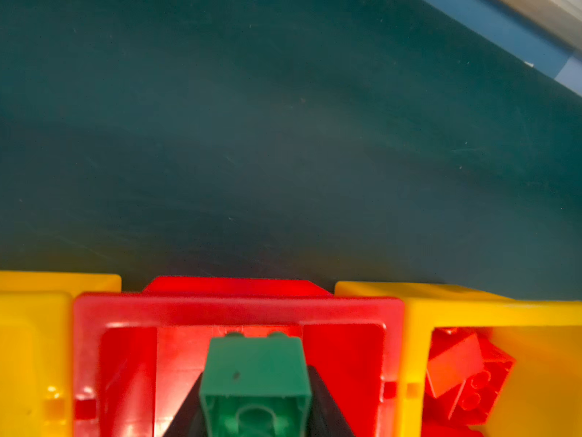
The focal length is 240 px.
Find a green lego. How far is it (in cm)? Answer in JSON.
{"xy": [254, 386], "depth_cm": 6.7}
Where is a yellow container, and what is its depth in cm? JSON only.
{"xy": [535, 412], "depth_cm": 13.2}
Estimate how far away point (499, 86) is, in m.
0.190
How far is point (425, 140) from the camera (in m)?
0.183
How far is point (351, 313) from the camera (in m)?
0.093
